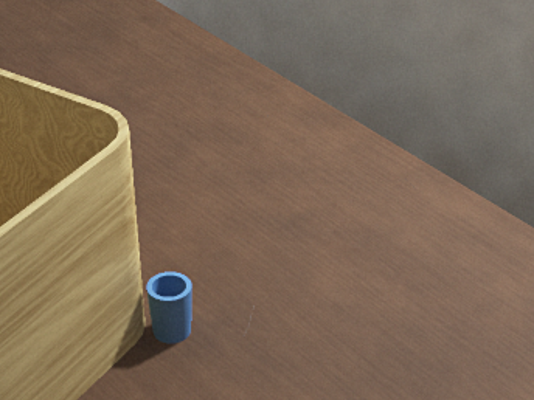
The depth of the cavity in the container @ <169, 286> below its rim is 0.047 meters.
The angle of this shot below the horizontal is 35 degrees.
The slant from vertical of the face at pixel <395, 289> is 90 degrees.
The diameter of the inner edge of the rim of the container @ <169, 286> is 0.029 meters.
